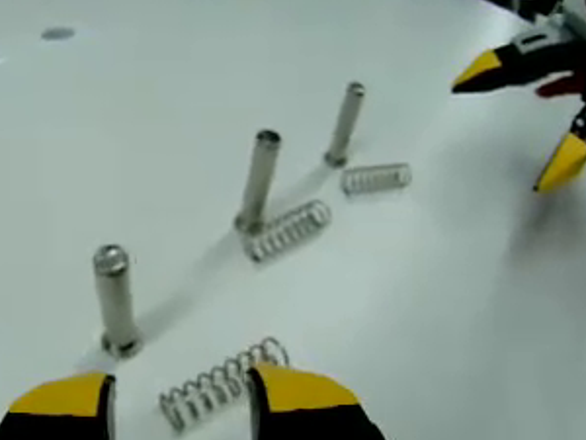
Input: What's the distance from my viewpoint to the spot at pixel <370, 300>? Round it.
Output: 0.21 meters
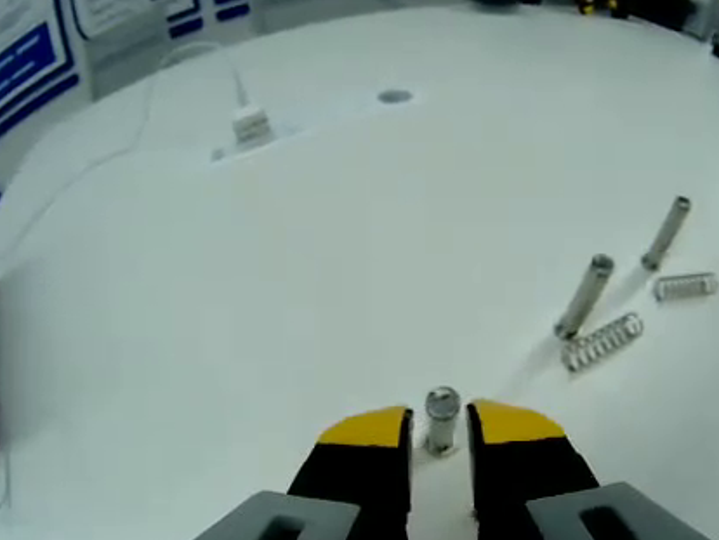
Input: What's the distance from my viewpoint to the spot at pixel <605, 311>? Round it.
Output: 0.18 meters
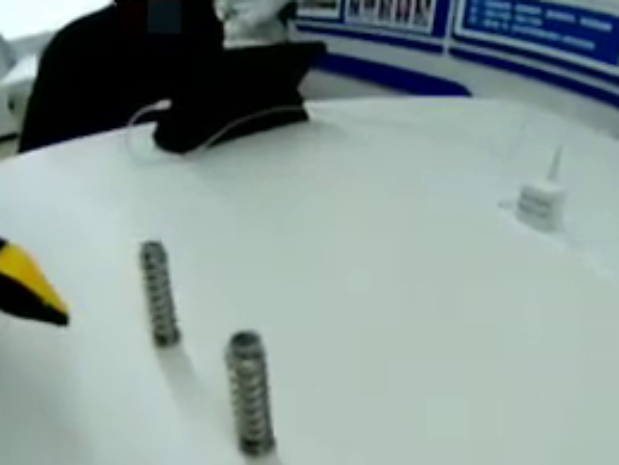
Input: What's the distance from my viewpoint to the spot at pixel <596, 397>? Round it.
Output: 0.22 meters
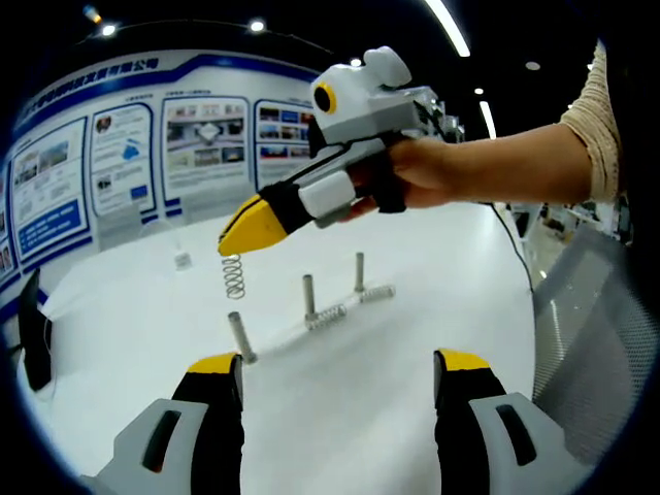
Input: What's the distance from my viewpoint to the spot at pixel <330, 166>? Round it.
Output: 0.13 meters
